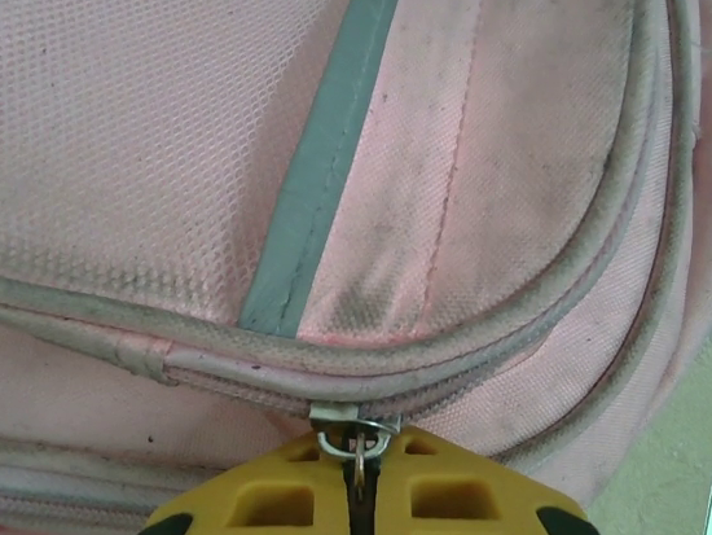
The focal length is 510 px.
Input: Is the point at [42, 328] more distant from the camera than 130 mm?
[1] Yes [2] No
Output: 2
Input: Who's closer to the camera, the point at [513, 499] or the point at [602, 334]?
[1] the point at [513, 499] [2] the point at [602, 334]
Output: 1
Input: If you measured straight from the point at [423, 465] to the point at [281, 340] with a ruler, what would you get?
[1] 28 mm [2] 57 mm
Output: 1
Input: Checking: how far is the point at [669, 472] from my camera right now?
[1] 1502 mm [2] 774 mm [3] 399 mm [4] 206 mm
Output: 4
